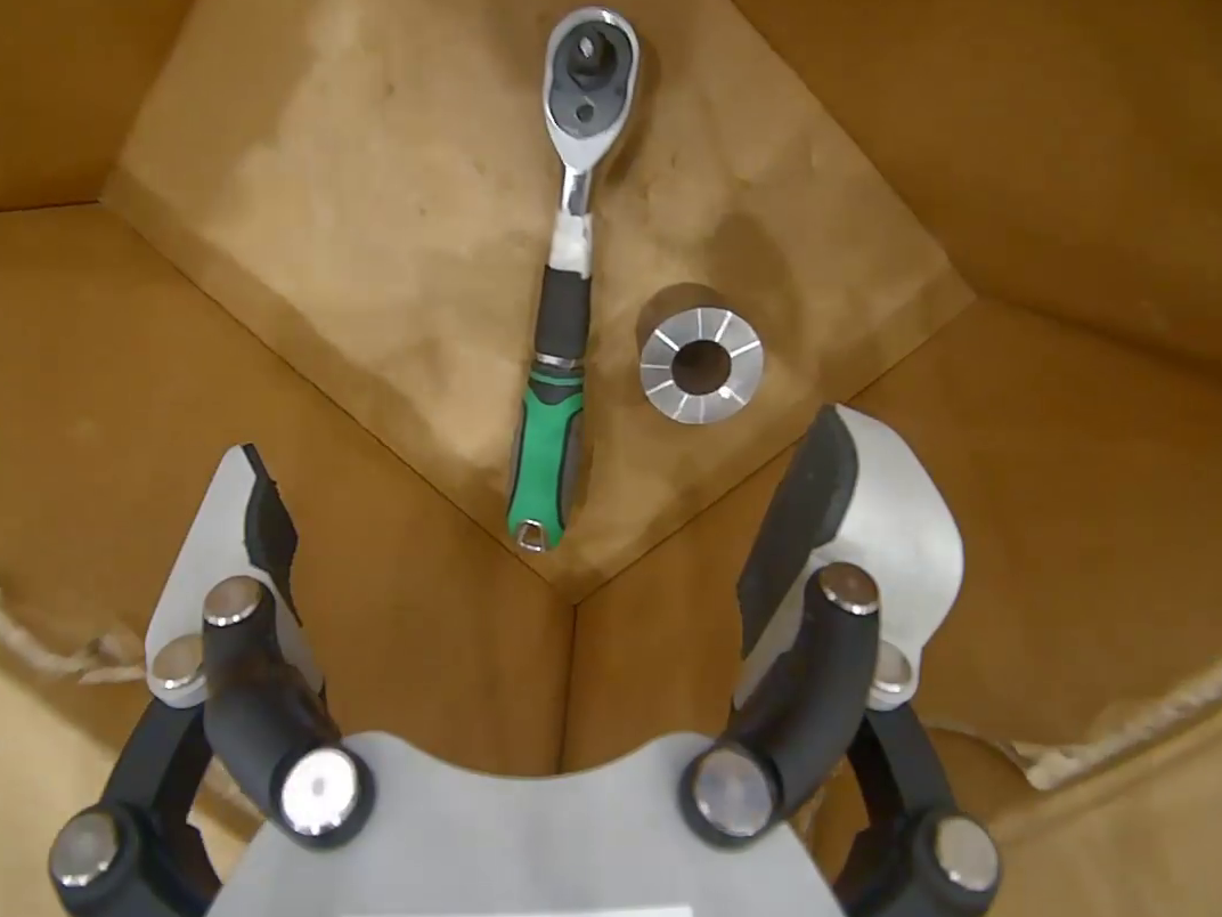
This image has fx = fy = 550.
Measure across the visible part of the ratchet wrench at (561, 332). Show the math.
True size: about 20.6 cm
Edges: (537, 552), (598, 8)
Size in pixels = sqrt((598 - 537)^2 + (552 - 8)^2) = 547 px
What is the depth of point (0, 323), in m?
0.159
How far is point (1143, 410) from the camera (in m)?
0.134
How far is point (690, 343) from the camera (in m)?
0.208
